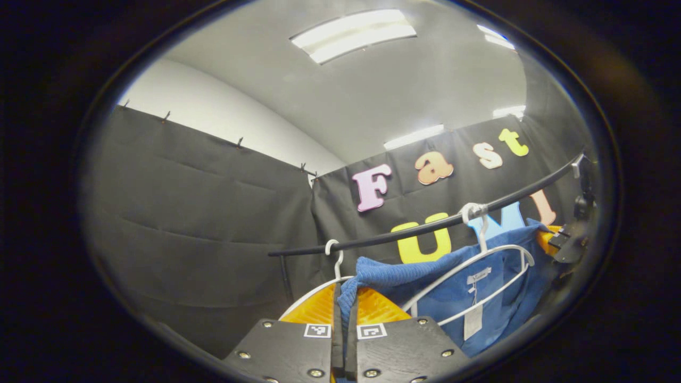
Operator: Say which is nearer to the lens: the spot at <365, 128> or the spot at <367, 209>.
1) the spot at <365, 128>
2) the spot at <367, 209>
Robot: 2)
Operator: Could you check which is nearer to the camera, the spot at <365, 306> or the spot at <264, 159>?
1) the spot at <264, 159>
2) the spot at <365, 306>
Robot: 2)
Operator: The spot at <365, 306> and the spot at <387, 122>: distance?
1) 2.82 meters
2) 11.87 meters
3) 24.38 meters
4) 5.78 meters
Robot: 1)
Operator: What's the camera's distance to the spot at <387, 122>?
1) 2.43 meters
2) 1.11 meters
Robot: 1)
